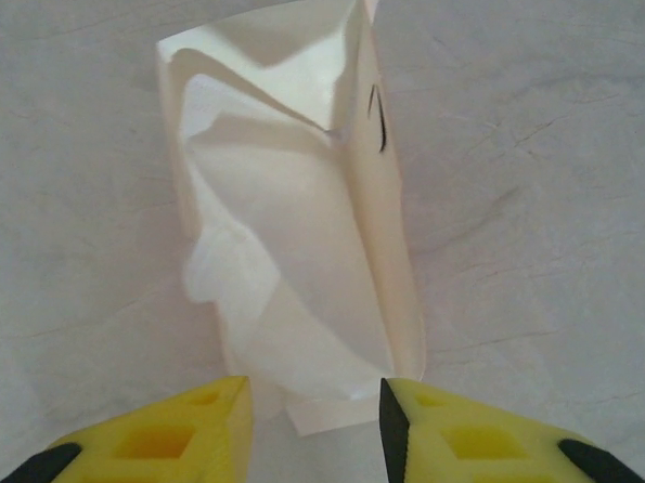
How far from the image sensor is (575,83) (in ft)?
0.71

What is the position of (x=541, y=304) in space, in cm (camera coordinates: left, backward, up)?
(-10.4, -20.5, -3.0)

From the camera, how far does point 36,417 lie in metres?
0.19

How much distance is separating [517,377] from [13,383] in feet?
0.76

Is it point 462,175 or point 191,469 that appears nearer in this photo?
point 191,469

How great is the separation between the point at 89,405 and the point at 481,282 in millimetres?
191

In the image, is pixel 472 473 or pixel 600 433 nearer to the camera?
pixel 472 473

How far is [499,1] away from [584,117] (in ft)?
0.24

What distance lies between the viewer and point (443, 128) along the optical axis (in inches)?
8.29

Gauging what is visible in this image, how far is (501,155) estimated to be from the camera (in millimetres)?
211

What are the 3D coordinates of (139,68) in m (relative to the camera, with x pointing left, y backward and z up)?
(0.091, -0.206, 0.085)

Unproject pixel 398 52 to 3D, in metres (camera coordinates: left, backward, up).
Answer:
(-0.038, -0.213, 0.095)

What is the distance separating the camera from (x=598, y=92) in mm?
217

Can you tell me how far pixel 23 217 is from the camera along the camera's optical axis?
7.73 inches

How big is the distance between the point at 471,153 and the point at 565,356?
0.11m

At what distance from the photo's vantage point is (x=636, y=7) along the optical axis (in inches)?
8.75

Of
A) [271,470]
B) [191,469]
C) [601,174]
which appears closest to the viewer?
[191,469]

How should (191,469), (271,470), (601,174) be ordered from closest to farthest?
1. (191,469)
2. (271,470)
3. (601,174)

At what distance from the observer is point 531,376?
20.1 cm

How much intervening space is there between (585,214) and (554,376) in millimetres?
79

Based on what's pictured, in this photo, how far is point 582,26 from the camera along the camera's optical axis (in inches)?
8.65

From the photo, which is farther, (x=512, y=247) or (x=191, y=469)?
(x=512, y=247)
